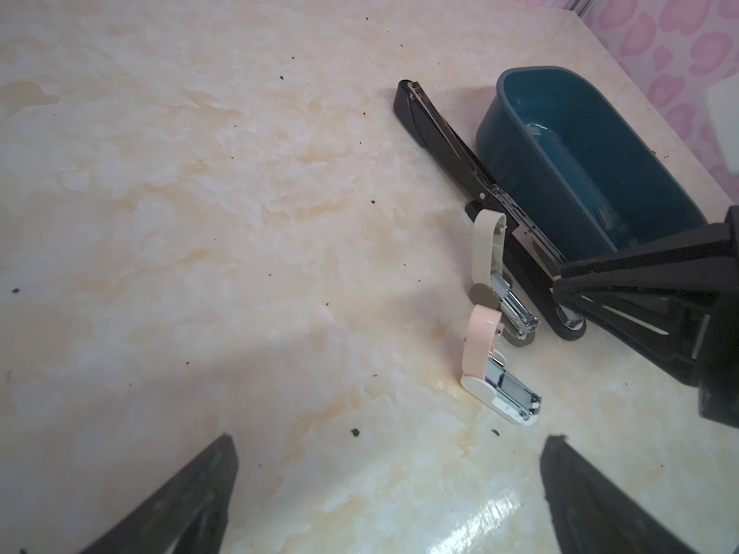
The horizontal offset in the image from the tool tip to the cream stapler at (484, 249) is 7.5 cm right.
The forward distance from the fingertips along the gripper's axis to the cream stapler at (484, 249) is 15.0 cm.
